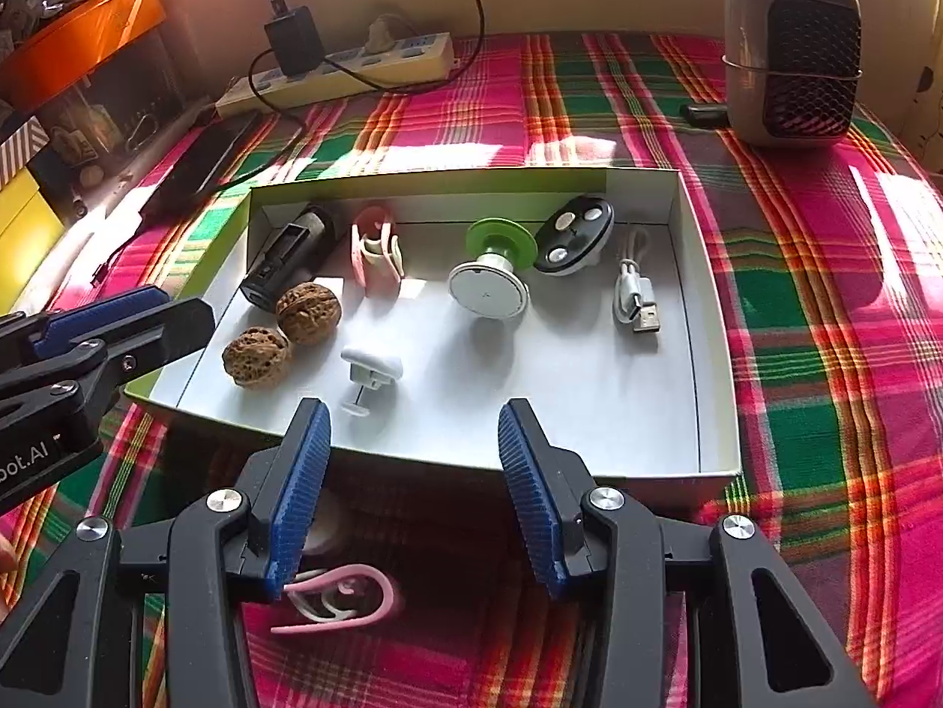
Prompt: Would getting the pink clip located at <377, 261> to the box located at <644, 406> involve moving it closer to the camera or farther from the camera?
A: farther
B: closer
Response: B

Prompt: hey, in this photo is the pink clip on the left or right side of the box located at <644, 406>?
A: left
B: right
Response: A

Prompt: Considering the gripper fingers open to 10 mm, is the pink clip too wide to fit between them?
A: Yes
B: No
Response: A

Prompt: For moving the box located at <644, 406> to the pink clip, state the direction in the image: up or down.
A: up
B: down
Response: A

